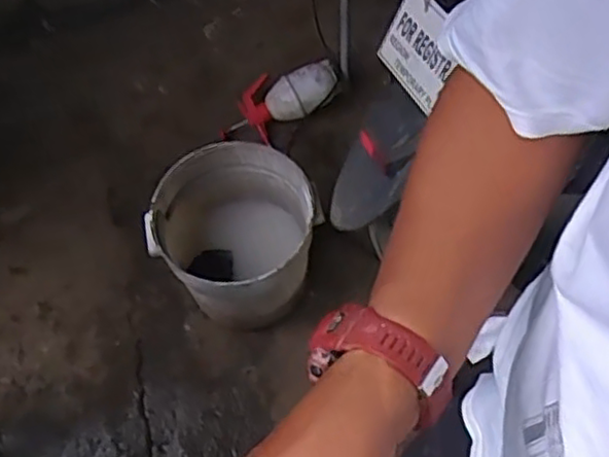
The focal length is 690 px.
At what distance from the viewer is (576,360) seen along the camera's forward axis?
0.354 metres

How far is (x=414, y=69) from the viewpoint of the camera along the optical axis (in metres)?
1.046

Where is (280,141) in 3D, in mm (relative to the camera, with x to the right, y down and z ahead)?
(-61, -217, 1733)

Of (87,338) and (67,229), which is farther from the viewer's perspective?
(67,229)

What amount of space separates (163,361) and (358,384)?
3.952 ft

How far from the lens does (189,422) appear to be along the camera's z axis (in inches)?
55.81

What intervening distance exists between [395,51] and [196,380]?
0.792m

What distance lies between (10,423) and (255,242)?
2.108 ft

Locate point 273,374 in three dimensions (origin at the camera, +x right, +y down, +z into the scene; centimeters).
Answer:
(-6.4, 29.5, 140.5)

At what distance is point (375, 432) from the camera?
1.084ft

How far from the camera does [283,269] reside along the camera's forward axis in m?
1.268

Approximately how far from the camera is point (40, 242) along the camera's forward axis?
165.6 cm

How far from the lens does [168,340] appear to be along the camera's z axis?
1.492 meters

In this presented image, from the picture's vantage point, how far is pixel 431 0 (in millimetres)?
1002

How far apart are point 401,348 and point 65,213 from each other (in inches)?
62.28

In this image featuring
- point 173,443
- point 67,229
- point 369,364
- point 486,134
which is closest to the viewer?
point 369,364

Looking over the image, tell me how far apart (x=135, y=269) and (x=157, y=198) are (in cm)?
31.8

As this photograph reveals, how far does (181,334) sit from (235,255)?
0.204 m

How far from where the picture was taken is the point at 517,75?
0.370 m

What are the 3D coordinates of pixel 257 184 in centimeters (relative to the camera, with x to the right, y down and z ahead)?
(-10.0, -9.3, 148.0)

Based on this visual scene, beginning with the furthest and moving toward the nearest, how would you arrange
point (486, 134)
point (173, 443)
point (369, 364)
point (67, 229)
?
1. point (67, 229)
2. point (173, 443)
3. point (486, 134)
4. point (369, 364)

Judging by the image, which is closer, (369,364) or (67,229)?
(369,364)

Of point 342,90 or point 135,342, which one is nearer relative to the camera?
point 135,342
